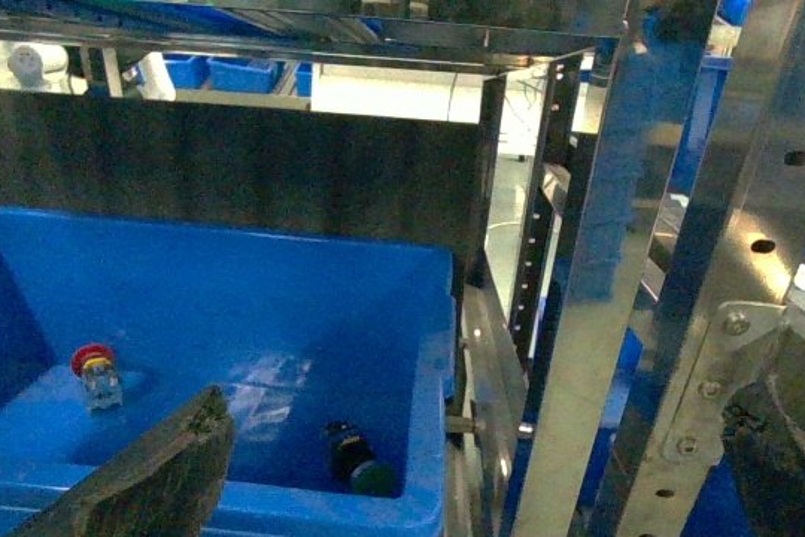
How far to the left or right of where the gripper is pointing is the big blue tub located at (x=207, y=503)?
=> 1.6 inches left, more or less.
